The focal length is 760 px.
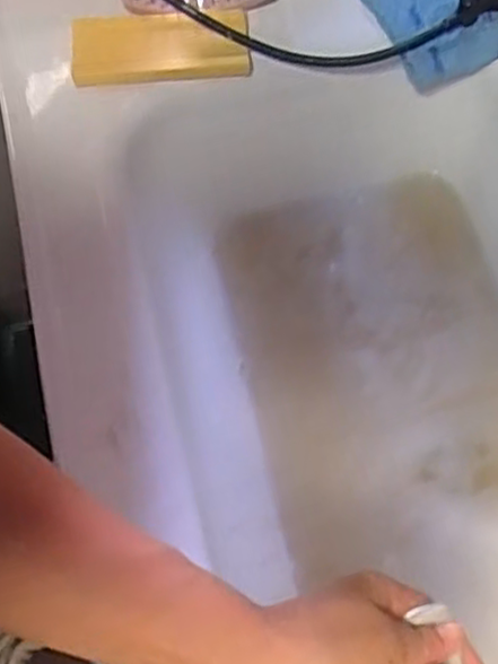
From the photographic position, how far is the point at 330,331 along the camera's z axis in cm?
61.1

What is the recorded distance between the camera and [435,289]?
614mm

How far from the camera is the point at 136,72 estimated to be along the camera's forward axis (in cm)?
60.1

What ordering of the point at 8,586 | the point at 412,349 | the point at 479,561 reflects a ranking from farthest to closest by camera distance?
the point at 412,349
the point at 479,561
the point at 8,586

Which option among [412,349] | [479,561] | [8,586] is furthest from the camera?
[412,349]

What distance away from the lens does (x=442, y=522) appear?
0.557m

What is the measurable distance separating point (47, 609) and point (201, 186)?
0.394 meters

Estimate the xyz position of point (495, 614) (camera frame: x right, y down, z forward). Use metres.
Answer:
(0.175, 0.200, 0.536)

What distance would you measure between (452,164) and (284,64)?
0.169 m

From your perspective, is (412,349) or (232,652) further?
(412,349)

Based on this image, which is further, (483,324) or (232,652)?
(483,324)

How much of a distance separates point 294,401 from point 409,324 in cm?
11.3

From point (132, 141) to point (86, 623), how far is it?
15.64 inches

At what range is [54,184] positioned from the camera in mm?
609

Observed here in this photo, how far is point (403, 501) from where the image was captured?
1.844ft

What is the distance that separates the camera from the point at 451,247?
0.625m

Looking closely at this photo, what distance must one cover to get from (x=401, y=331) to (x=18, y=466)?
0.377 m

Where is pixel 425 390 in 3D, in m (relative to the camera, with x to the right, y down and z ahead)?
(0.139, 0.046, 0.592)

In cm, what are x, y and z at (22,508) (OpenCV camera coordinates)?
(-8.5, 6.7, 29.9)

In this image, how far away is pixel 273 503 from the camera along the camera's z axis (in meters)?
0.561

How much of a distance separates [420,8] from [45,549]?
1.653 ft

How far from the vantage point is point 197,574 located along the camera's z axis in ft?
1.056

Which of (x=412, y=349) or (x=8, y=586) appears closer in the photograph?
(x=8, y=586)
